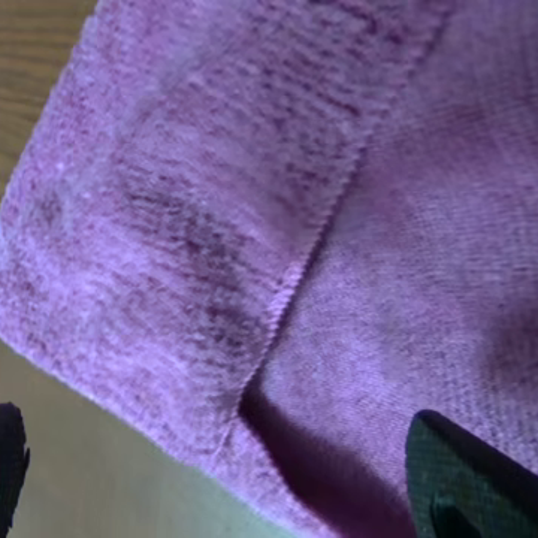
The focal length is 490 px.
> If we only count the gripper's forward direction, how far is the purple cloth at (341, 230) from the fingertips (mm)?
49 mm
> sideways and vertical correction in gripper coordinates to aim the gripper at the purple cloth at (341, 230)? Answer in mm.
34 mm right, 27 mm up
